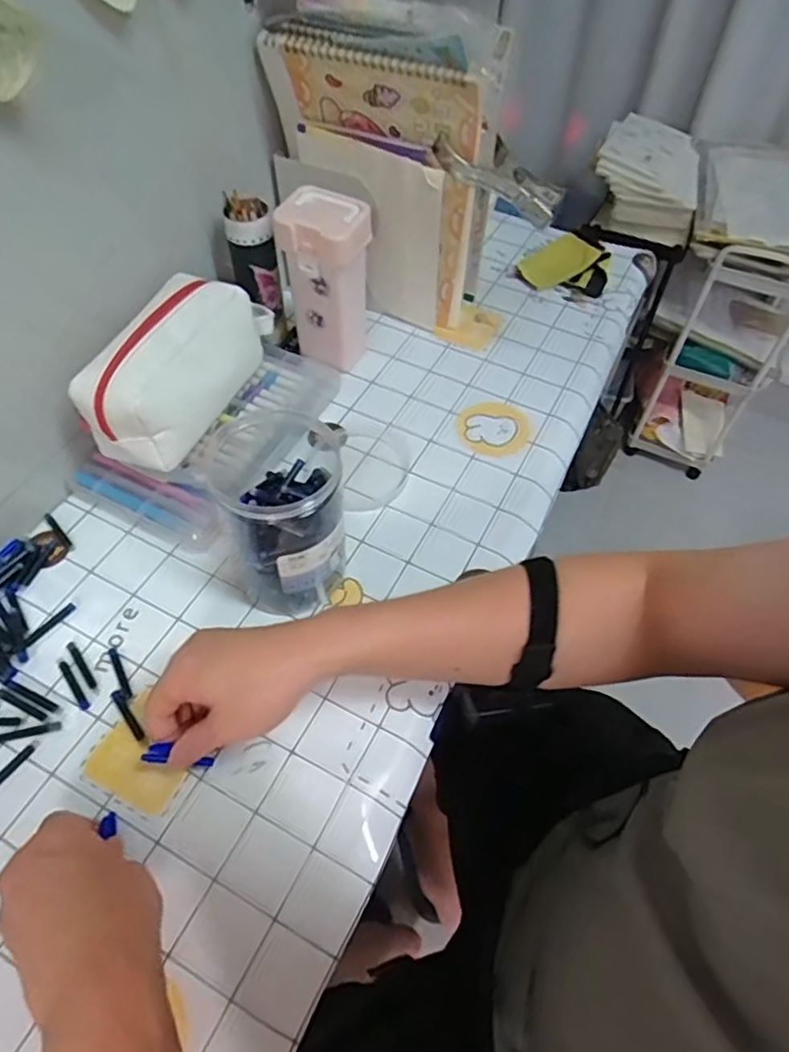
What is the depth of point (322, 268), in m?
0.634
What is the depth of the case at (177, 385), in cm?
57.4
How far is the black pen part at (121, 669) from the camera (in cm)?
50.7
